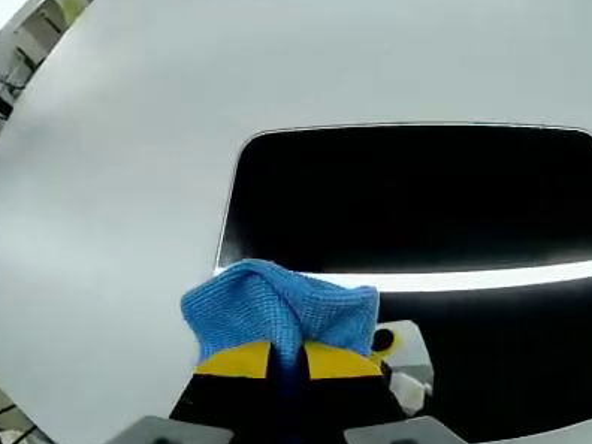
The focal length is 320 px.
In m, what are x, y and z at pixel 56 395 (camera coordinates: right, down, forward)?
(-0.168, 0.131, 0.152)

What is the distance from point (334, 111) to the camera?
0.582 feet

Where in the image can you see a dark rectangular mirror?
(434,199)

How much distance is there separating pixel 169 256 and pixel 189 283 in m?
0.022

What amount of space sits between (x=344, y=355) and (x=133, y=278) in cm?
13.5

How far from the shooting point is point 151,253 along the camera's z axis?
17.3 centimetres

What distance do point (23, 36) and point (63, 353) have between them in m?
4.904

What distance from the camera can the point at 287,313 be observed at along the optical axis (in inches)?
4.16

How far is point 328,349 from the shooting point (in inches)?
4.07

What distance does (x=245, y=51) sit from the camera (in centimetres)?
22.2

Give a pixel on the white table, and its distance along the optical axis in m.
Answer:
(148, 66), 0.256 m

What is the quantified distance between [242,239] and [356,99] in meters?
0.106

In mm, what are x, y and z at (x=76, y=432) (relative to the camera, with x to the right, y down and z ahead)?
(-143, 148, 138)

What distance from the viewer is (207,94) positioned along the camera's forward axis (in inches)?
8.39

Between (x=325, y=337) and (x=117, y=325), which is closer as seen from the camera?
(x=325, y=337)

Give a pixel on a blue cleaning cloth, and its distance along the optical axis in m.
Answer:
(275, 305), 0.107 m

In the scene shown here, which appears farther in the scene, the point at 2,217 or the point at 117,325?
the point at 2,217

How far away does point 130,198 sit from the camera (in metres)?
0.195

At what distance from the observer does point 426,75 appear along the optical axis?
0.562 ft

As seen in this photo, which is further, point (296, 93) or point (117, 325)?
point (296, 93)
